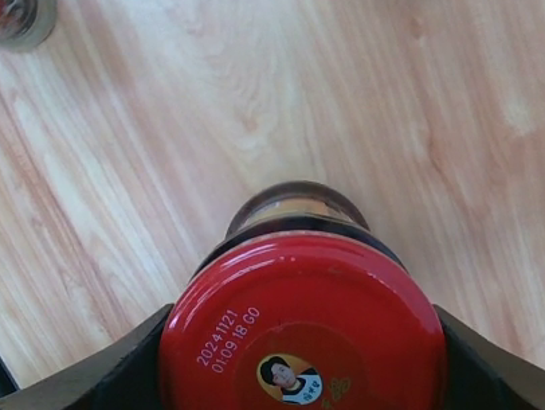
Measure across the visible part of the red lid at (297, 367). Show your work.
Physical span: about 6.2 cm
Edges: (160, 367), (444, 367)
Span in pixels = 444 - 160 = 284 px
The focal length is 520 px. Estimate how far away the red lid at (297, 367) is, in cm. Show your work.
Depth = focal length * physical span / span in pixels = 520 * 6.2 / 284 = 11.4 cm
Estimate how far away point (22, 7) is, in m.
0.208
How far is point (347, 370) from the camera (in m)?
0.112
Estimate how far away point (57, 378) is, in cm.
9.1
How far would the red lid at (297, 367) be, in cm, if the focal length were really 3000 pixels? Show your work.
Depth = focal length * physical span / span in pixels = 3000 * 6.2 / 284 = 65.5 cm
